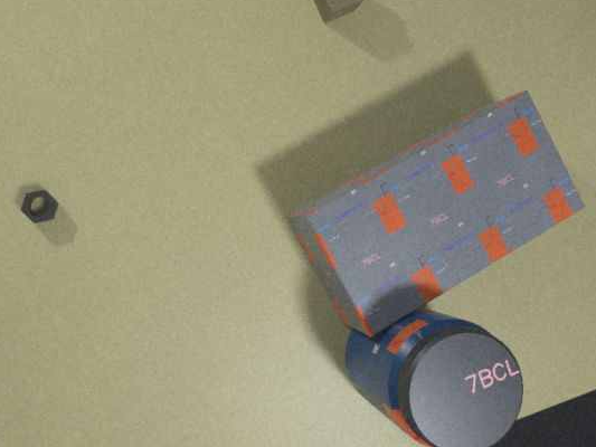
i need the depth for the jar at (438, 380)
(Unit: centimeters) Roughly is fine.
Around 35 centimetres
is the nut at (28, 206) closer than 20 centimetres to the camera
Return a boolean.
False
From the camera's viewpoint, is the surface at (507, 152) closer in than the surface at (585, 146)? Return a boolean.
True
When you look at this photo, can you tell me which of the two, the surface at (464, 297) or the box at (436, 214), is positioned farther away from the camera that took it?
The surface at (464, 297)
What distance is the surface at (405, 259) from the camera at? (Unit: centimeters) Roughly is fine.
Around 40 centimetres
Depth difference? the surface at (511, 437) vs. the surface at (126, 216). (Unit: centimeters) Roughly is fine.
Around 79 centimetres
